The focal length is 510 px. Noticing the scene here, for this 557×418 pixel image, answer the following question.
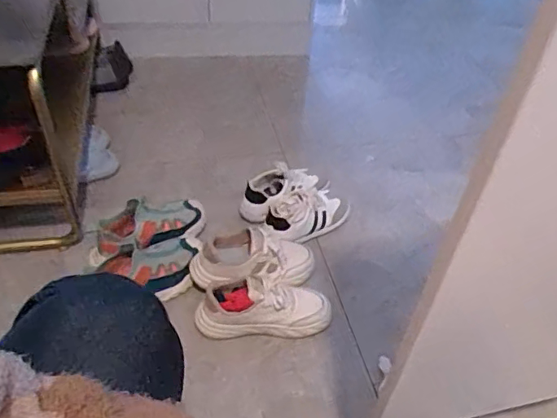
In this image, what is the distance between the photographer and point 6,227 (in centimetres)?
114.3

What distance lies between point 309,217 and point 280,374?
348mm

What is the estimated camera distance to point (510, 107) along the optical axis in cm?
29.8

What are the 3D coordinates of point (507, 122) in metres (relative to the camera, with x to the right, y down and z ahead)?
(0.140, -0.053, 0.305)

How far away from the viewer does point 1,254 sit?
107.6cm

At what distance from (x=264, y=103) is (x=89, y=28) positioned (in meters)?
0.552

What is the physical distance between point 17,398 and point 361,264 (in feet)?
2.743

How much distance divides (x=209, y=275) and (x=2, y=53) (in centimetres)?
49.6

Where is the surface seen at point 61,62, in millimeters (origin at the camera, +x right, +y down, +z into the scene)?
(-566, -384, 1377)

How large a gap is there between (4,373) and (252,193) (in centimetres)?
83.8

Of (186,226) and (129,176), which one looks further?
(129,176)

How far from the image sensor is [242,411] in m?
0.868

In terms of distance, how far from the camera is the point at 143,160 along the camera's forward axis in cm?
139.4

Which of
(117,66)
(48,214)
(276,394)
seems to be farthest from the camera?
(117,66)

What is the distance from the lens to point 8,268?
108.3cm

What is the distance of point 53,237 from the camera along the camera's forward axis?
109.2cm

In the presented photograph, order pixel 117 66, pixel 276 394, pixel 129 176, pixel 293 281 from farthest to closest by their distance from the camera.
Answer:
pixel 117 66 → pixel 129 176 → pixel 293 281 → pixel 276 394

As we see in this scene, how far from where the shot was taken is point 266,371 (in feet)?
2.959

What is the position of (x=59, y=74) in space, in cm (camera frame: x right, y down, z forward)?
(-57.3, -35.3, 138.4)

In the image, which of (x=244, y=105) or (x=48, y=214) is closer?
(x=48, y=214)

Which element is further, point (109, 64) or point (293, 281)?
point (109, 64)

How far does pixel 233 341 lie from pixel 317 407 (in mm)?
194

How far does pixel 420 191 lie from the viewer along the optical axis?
4.073 feet
